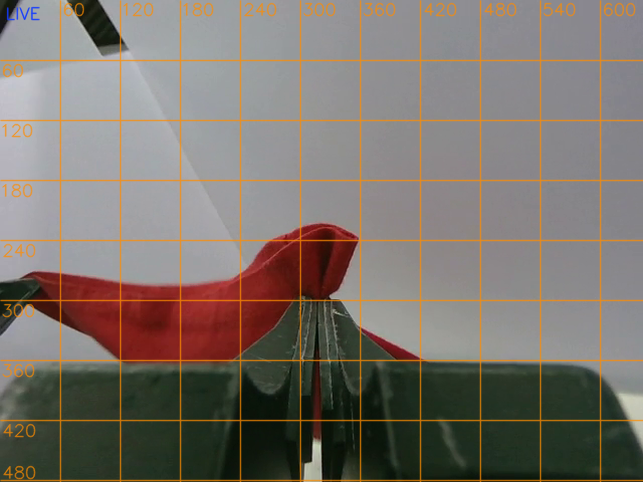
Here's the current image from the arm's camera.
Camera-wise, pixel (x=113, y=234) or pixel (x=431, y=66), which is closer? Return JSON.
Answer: {"answer": "pixel (x=431, y=66)"}
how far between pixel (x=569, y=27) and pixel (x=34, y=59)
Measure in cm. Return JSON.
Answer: {"answer_cm": 135.9}
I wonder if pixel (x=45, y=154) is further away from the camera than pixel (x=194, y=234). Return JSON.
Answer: {"answer": false}
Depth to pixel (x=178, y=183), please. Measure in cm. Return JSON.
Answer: {"answer_cm": 98.3}
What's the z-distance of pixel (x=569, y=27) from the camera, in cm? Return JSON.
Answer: {"answer_cm": 49.1}
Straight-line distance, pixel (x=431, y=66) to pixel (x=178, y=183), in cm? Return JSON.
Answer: {"answer_cm": 66.1}
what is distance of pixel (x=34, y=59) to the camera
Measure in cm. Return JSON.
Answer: {"answer_cm": 115.5}
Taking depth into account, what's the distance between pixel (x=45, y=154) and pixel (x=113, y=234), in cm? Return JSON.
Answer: {"answer_cm": 20.0}
